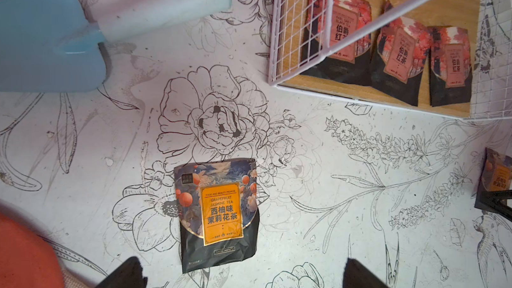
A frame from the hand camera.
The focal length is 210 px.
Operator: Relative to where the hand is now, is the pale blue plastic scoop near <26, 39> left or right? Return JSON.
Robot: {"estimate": "left"}
